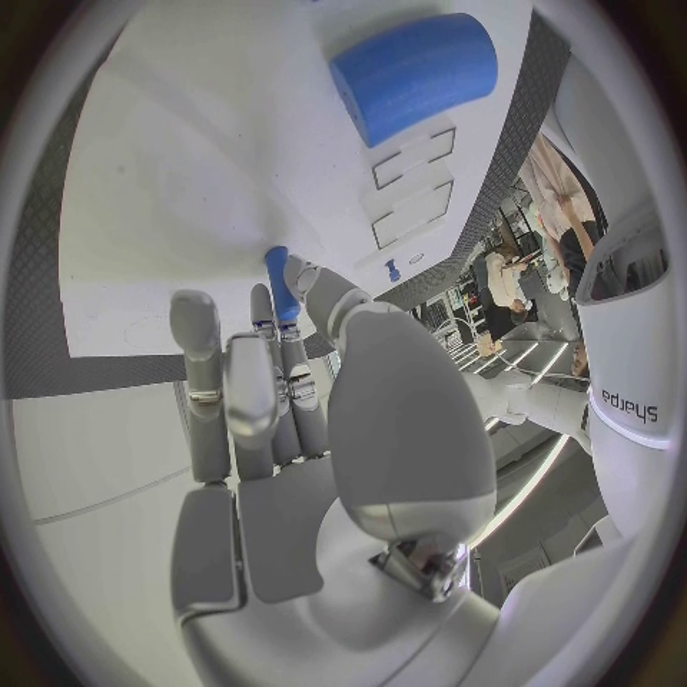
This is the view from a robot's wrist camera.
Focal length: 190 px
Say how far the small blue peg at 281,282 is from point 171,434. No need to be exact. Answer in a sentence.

Between the small blue peg at 281,282 and point 171,434, the distance is 105 cm.

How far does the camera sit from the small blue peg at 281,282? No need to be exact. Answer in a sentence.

The distance from the camera to the small blue peg at 281,282 comes out to 12 cm.

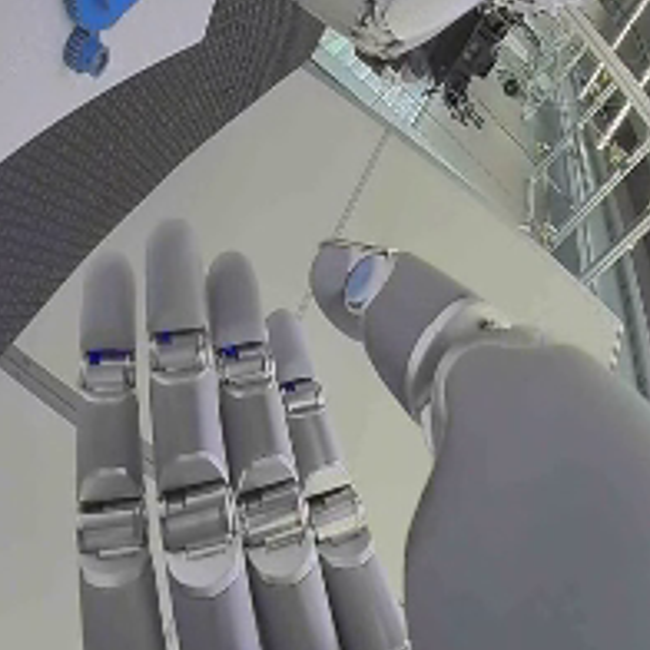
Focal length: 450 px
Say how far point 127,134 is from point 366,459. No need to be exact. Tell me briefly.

Between point 127,134 and point 366,459, the distance is 94 cm.

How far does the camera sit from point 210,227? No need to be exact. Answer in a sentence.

The distance from the camera to point 210,227 comes out to 123 cm.

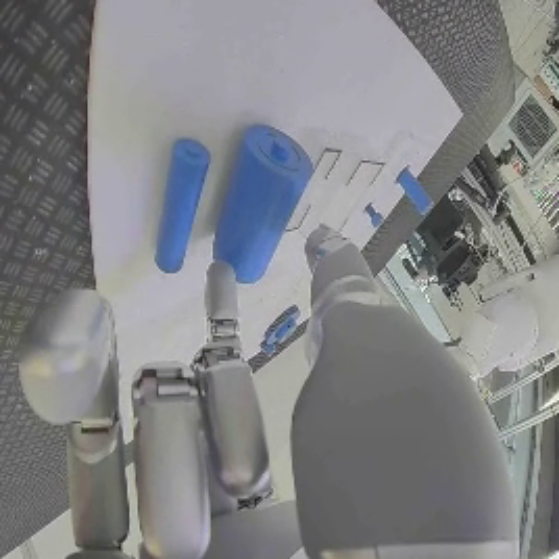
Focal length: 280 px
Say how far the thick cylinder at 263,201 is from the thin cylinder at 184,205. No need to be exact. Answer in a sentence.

Between the thick cylinder at 263,201 and the thin cylinder at 184,205, the distance is 3 cm.

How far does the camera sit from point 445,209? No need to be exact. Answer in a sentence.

The distance from the camera to point 445,209 comes out to 158 cm.

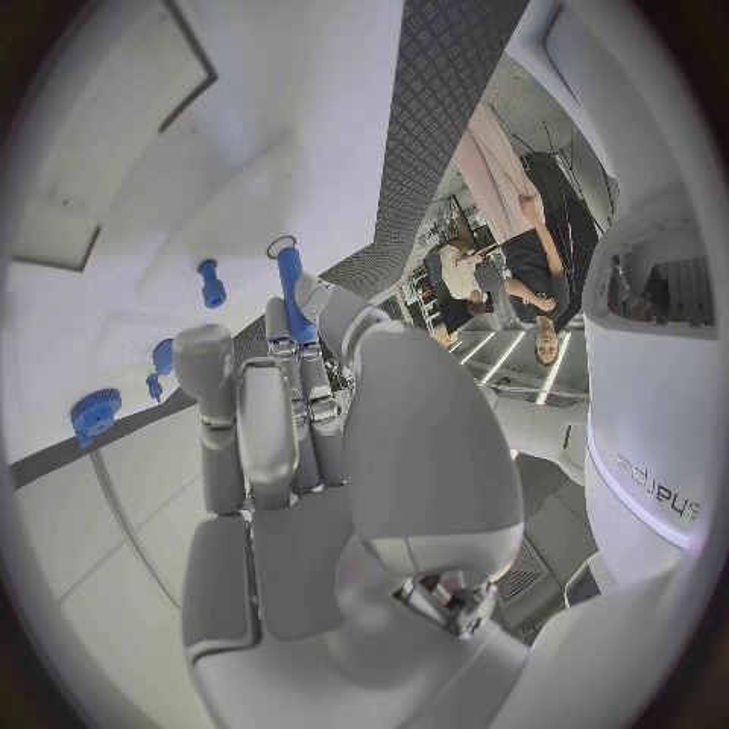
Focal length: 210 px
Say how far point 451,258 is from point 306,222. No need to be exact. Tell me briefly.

Between point 451,258 and point 306,222, the distance is 204 cm.

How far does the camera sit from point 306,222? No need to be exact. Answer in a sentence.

The distance from the camera to point 306,222 comes out to 12 cm.

